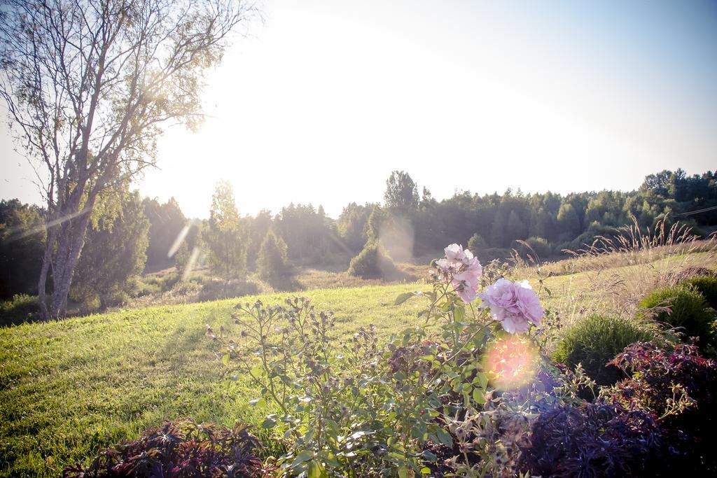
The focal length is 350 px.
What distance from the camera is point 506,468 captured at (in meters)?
1.08

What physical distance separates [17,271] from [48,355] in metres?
24.1

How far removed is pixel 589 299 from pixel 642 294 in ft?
4.56

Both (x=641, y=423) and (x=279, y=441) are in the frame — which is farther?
(x=279, y=441)

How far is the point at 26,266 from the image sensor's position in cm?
2191

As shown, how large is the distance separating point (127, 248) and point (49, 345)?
1709cm

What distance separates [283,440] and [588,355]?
8.74 feet

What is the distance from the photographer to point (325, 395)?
161 cm

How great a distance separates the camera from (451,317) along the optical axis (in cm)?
222

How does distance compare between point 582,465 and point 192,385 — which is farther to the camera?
point 192,385

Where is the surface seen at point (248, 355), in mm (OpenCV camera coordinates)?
(-1056, 1120, 3385)

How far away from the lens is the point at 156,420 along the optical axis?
3.03 meters

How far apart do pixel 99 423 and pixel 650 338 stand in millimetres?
4863

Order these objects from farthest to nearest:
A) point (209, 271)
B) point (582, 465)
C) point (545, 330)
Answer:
point (209, 271), point (545, 330), point (582, 465)

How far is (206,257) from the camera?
73.4 feet

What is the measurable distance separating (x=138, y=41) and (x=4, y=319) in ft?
42.5

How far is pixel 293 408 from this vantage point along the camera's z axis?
1900 mm

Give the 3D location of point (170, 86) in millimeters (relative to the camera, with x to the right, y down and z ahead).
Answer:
(-5676, -4609, 10609)

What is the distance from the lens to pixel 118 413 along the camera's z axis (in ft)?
10.6

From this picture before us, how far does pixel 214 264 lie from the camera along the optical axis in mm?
21531

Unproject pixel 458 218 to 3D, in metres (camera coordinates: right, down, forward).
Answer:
(11.33, -2.39, 39.91)

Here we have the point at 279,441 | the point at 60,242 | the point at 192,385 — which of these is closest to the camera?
the point at 279,441

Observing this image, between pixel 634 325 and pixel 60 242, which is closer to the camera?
pixel 634 325
